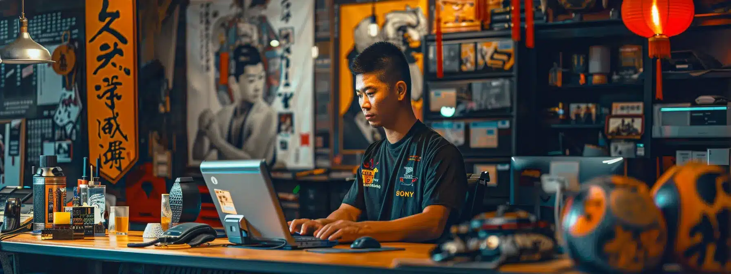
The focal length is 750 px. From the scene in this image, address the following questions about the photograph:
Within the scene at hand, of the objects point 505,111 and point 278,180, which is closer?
point 505,111

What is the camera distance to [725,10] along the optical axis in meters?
5.09

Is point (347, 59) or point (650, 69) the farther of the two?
point (347, 59)

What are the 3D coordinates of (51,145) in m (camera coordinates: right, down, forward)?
(-3.06, 0.08, 7.33)

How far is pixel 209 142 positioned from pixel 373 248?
4.81 metres

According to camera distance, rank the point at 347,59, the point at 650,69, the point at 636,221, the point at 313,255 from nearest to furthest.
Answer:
1. the point at 636,221
2. the point at 313,255
3. the point at 650,69
4. the point at 347,59

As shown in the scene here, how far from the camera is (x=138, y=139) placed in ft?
22.6

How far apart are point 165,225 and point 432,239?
1.01 metres

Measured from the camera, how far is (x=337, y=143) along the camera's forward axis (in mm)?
6266

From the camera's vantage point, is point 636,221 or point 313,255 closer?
point 636,221

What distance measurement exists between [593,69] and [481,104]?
840mm

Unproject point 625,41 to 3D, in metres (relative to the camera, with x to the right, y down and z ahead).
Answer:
(1.92, -0.71, 5.57)

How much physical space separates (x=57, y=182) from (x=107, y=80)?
3813 millimetres

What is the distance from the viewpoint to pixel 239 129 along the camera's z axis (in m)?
6.64

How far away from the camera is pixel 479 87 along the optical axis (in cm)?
542

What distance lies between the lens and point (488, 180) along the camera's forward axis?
290 centimetres

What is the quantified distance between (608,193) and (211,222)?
216cm

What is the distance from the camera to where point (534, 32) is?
213 inches

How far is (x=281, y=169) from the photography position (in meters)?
6.45

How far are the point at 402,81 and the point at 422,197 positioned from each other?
446 mm

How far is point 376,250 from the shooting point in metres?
2.15

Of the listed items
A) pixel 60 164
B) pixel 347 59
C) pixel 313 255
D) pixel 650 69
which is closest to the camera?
pixel 313 255

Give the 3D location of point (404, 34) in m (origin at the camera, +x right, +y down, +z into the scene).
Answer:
(0.31, -0.81, 5.94)
